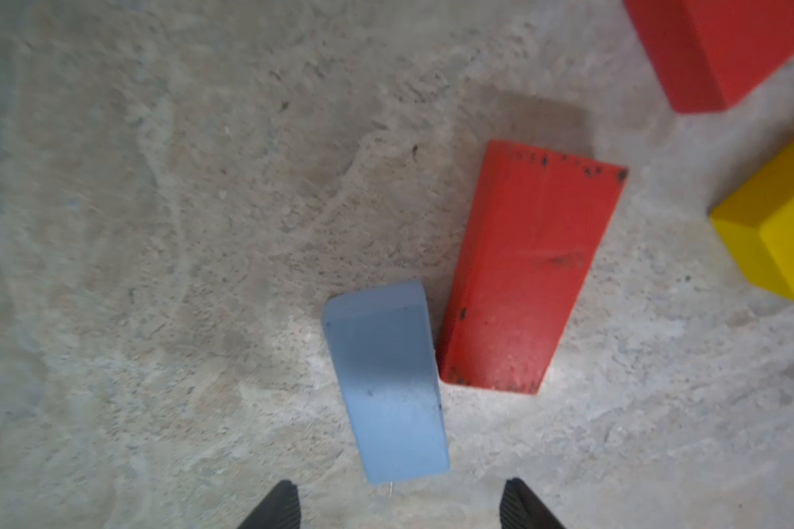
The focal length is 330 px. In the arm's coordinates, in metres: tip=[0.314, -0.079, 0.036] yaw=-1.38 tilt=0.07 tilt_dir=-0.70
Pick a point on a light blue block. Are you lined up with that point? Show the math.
Light blue block: at (387, 386)
Where the gripper would land: (400, 457)
Gap right in the picture: about -0.004 m
Gap up in the picture: about 0.026 m
Picture right, in the arm's axes = (cos(yaw), sin(yaw)) = (cos(-1.38), sin(-1.38)) = (0.190, -0.982)
Picture up, in the arm's axes = (-sin(yaw), cos(yaw)) = (0.982, 0.190)
Move = gap right * picture right + gap up * picture up = -0.004 * (0.190, -0.982) + 0.026 * (0.982, 0.190) = (0.025, 0.009) m
Target = tip + move = (0.314, -0.079) + (0.025, 0.009) = (0.339, -0.070) m
Length of the move = sqrt(0.025^2 + 0.009^2) = 0.027 m
Lined up (within 0.02 m)? 0.027 >= 0.02, so no
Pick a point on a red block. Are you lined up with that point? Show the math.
Red block: at (522, 267)
Where the gripper would land: (400, 457)
Gap right in the picture: about 0.030 m
Gap up in the picture: about 0.058 m
Picture right, in the arm's axes = (cos(yaw), sin(yaw)) = (cos(-1.38), sin(-1.38)) = (0.190, -0.982)
Picture up, in the arm's axes = (-sin(yaw), cos(yaw)) = (0.982, 0.190)
Move = gap right * picture right + gap up * picture up = 0.030 * (0.190, -0.982) + 0.058 * (0.982, 0.190) = (0.063, -0.018) m
Target = tip + move = (0.314, -0.079) + (0.063, -0.018) = (0.377, -0.097) m
Length of the move = sqrt(0.063^2 + (-0.018)^2) = 0.066 m
Lined up (within 0.02 m)? 0.066 >= 0.02, so no
